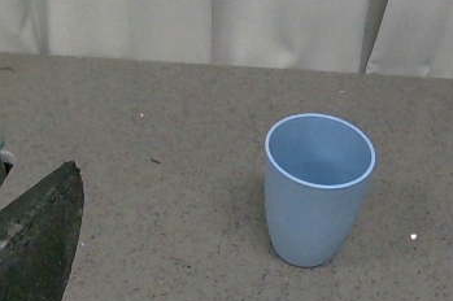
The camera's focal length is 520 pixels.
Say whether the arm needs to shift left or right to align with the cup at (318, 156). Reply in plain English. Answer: The cup at (318, 156) lies to the gripper's right.
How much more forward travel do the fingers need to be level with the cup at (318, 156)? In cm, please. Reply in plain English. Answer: Along where the gripper points, the separation between its tips and the cup at (318, 156) is 25.9 cm.
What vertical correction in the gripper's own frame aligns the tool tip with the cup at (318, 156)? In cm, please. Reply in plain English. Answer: For the arm to point straight at the cup at (318, 156), its up/down shift in the gripper's frame is 19.0 cm down.
